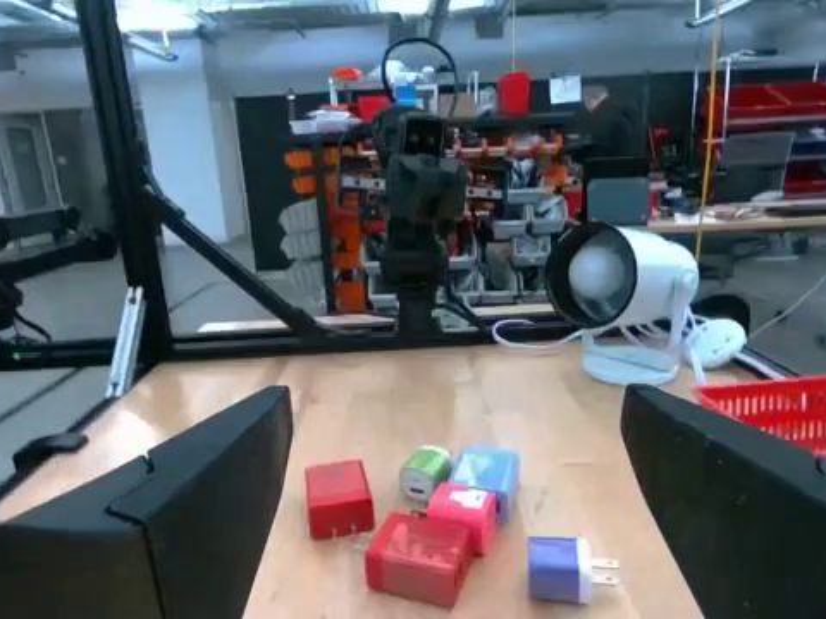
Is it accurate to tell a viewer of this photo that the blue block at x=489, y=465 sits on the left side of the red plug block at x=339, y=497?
no
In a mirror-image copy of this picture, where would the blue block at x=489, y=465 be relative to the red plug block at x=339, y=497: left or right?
left
